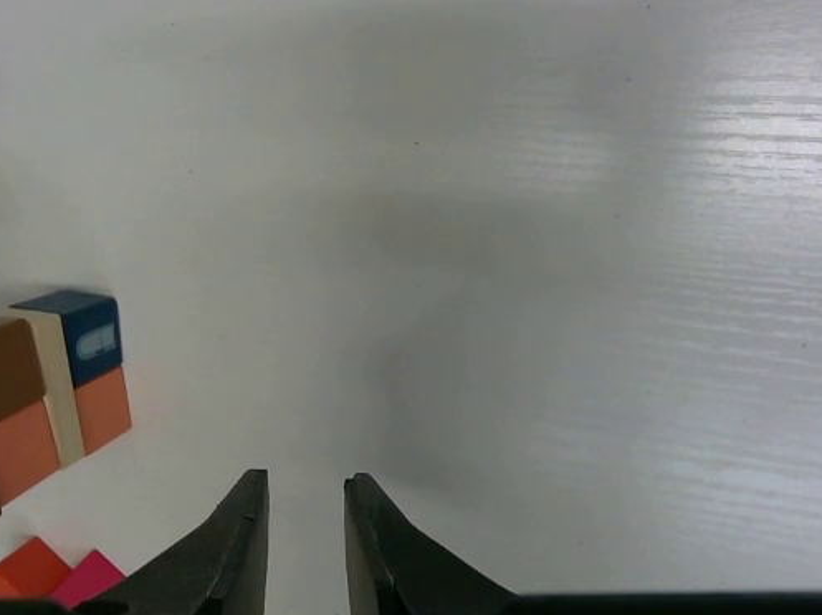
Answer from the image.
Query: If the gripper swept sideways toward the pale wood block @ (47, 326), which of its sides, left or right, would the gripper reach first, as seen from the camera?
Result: right
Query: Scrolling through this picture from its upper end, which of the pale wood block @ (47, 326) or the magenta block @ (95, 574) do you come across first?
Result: the pale wood block
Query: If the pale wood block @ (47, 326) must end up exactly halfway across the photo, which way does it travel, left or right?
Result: right
